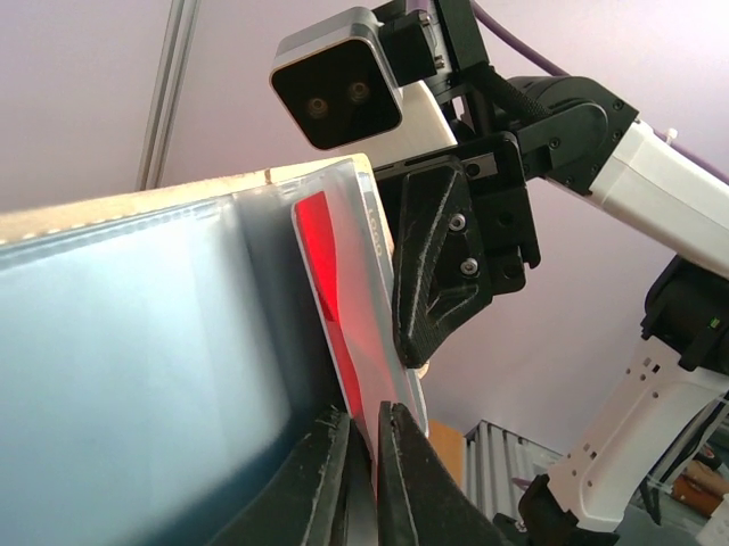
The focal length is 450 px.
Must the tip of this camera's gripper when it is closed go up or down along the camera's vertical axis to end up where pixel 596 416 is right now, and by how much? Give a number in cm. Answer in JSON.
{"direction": "down", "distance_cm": 11.1}

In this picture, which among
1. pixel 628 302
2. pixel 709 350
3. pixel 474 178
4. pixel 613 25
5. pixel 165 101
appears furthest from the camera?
pixel 165 101

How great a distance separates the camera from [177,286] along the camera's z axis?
66mm

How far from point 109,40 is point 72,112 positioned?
0.376 feet

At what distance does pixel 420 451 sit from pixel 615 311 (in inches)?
29.74

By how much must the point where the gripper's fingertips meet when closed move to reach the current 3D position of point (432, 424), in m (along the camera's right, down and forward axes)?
(0.120, 0.229, 0.656)

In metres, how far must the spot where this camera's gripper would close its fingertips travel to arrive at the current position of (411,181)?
0.106

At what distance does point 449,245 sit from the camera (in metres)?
0.181

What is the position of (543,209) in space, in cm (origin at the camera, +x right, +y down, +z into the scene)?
(28.3, -9.3, 68.8)

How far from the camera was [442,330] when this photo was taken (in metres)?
0.159

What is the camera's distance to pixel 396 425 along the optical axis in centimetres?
8.1

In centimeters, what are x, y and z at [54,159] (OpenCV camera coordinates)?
(-42.9, -15.4, 61.8)

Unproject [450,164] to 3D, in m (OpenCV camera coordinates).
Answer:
(0.035, -0.041, 0.173)

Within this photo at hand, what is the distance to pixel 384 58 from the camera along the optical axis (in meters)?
0.163

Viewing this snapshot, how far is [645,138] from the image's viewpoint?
0.270 metres

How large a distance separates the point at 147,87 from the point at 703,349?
32.06 inches

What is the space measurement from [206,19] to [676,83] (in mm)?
709

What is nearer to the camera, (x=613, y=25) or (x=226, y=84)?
(x=613, y=25)

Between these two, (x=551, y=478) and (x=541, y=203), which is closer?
(x=551, y=478)

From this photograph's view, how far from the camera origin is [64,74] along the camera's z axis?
579mm

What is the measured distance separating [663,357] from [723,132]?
43.0 cm

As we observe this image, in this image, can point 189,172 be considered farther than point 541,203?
Yes

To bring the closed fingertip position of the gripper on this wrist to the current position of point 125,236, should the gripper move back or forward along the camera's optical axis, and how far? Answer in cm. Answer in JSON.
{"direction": "back", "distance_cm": 3.5}

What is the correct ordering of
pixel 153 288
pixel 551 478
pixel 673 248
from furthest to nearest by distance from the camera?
pixel 551 478 > pixel 673 248 > pixel 153 288

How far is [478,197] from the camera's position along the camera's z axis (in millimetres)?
196

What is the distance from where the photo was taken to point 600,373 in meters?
0.747
